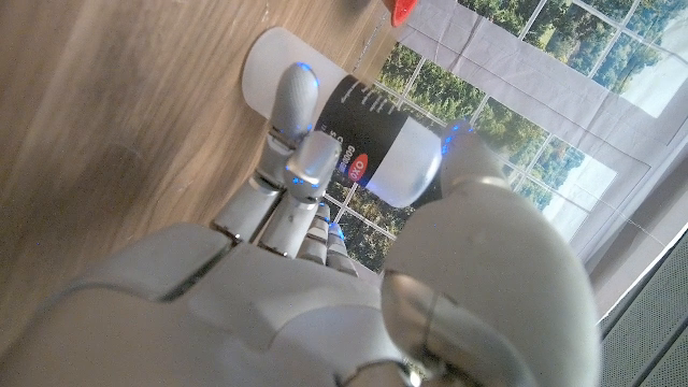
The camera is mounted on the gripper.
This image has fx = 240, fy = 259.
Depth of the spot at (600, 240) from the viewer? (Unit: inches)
26 in
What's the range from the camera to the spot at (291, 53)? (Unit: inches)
7 in
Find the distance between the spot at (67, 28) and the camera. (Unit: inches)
3 in
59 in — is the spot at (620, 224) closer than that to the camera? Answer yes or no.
Yes
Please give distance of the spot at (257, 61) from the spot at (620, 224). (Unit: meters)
0.95 m
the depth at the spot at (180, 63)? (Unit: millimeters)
121 mm
